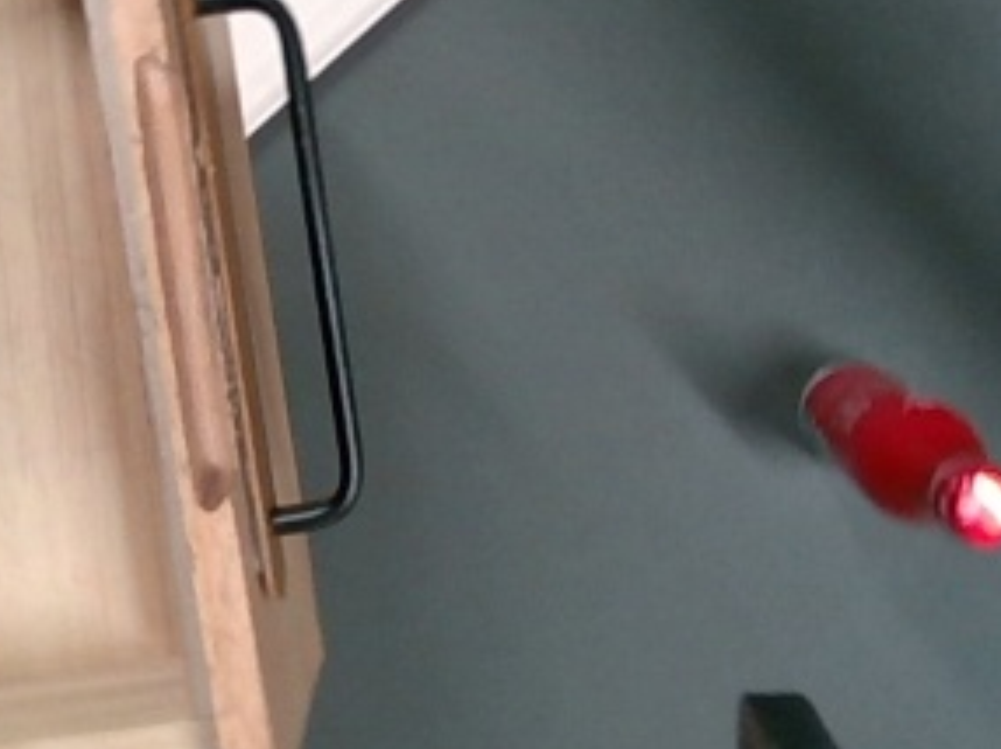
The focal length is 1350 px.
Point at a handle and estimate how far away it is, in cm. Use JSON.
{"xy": [211, 1], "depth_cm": 40.5}
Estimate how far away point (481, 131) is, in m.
0.67
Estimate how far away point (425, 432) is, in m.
0.68
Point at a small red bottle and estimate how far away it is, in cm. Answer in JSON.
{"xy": [911, 449], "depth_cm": 52.7}
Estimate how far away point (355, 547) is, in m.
0.68
